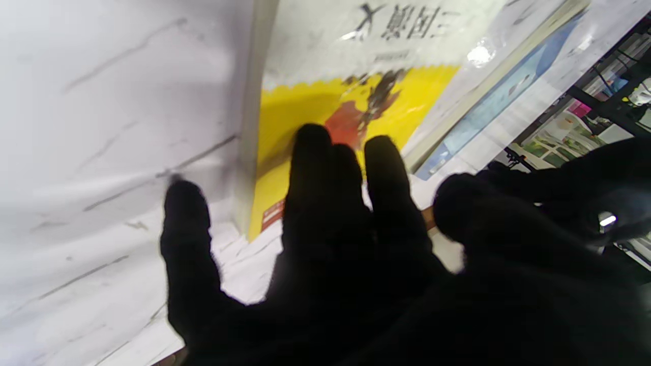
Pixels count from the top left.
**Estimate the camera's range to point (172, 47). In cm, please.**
About 8.0 centimetres.

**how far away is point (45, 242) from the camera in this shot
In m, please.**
0.095 metres, roughly.

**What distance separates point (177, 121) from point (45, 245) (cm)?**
My estimate is 6.4 centimetres.

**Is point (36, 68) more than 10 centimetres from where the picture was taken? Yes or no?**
no

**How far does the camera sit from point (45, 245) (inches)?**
3.8 inches, roughly.

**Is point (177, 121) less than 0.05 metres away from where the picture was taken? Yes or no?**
no

